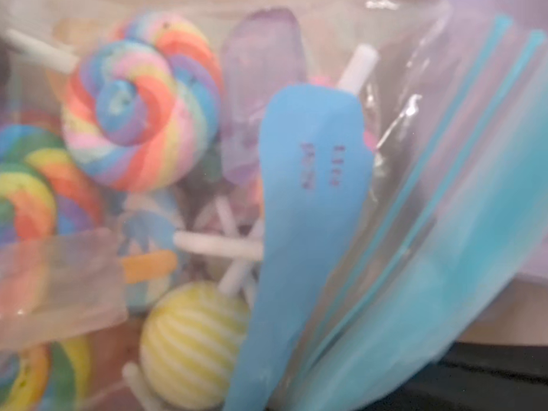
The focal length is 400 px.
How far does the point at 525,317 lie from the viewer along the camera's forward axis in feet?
0.376

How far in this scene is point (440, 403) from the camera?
7.7cm

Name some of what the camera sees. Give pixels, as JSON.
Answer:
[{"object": "ziploc bag", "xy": [424, 211]}]

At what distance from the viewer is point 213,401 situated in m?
0.078

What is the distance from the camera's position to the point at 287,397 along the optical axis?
3.26 inches

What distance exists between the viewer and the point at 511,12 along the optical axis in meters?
0.097

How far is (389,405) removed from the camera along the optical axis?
0.084m

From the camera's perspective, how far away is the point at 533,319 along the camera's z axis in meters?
0.115

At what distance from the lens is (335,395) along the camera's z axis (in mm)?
81
